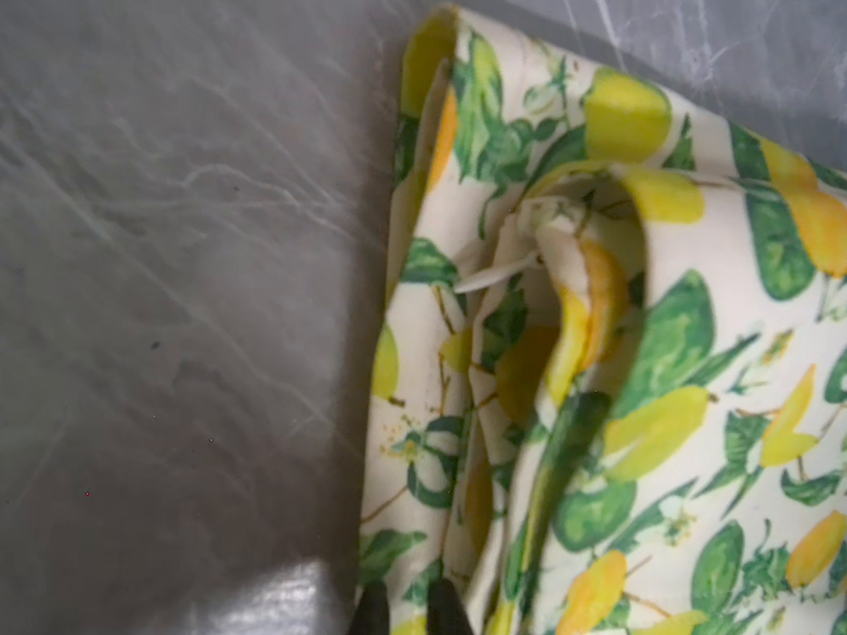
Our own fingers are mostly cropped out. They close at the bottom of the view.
The off-center distance of the cloth at (688, 330) from the gripper centerline is 4.3 cm right.
The approach depth from the fingertips to the cloth at (688, 330) is about 1.0 cm.
The vertical component of the cloth at (688, 330)'s offset from the gripper axis, in the wrist image, is 4.8 cm up.
